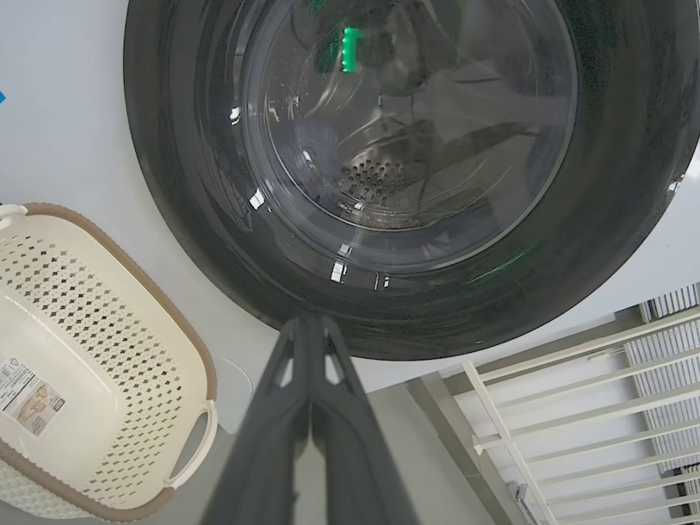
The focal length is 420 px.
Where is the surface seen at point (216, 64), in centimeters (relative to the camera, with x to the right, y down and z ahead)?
(-10.7, -15.9, 32.4)

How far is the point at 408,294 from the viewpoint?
41.4 cm

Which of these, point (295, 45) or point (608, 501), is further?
point (608, 501)

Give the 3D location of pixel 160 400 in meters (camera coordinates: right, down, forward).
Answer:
(-0.219, 0.161, 0.471)

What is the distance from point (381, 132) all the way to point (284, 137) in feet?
0.297

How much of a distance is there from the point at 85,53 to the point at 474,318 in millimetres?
422

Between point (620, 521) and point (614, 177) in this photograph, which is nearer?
point (614, 177)

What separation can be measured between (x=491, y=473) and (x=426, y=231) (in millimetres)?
1529

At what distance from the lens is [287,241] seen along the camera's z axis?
406 millimetres

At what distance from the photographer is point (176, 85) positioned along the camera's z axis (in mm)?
320

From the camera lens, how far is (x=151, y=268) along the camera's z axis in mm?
455

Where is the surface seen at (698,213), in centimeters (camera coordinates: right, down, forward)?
(30.8, -4.4, 38.0)

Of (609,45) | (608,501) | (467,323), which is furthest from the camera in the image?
(608,501)

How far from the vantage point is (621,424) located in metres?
1.524

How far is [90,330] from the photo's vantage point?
0.462 metres

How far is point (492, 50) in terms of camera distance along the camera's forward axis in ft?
1.112

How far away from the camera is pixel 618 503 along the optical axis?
5.468 feet

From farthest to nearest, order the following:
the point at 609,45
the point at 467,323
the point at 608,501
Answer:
the point at 608,501 > the point at 467,323 > the point at 609,45

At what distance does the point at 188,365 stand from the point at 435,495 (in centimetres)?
109.0

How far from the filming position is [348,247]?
434 mm

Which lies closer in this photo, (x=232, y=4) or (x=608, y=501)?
(x=232, y=4)

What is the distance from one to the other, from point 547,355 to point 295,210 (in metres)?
1.271

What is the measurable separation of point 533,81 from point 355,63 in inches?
5.77
